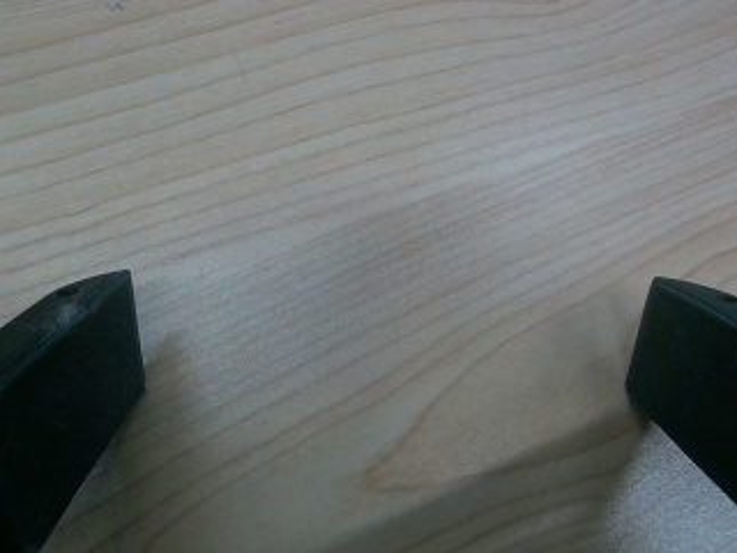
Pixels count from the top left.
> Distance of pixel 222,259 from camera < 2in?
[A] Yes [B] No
B
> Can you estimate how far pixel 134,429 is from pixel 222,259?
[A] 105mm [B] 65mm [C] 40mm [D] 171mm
C
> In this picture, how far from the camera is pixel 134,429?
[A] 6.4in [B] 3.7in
B
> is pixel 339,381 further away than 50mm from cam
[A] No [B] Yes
B
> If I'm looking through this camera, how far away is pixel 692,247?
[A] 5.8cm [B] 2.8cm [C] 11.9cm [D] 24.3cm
C
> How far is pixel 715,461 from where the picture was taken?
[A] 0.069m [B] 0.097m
A
